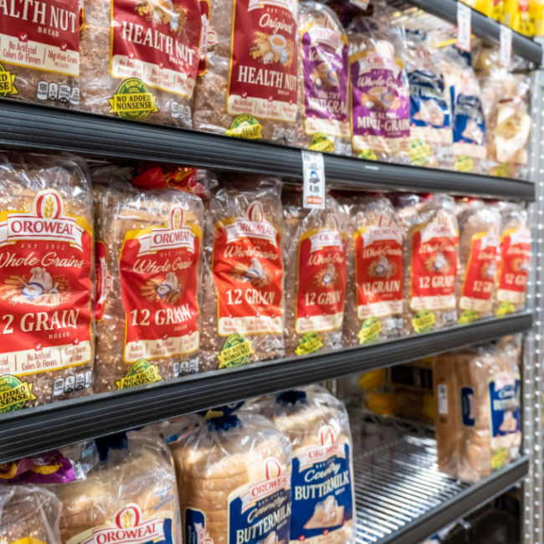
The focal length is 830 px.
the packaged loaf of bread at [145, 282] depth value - 1014 mm
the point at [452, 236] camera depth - 1477 mm
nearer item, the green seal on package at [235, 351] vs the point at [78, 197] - the point at [78, 197]
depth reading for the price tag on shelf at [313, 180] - 1173 mm
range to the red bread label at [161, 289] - 1028 mm
